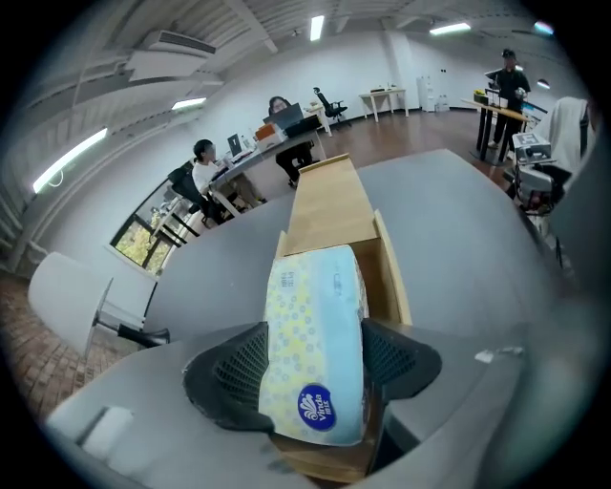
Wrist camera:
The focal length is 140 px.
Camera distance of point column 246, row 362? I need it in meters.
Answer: Roughly 0.061 m.
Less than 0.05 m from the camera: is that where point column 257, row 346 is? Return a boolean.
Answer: false
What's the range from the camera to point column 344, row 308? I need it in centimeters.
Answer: I'd say 8.8 cm.
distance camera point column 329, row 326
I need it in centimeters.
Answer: Roughly 8.5 cm from the viewpoint.
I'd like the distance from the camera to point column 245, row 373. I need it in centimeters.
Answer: Roughly 5.8 cm.
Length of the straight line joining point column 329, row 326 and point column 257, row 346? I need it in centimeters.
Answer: Around 4.6 cm, point to point.
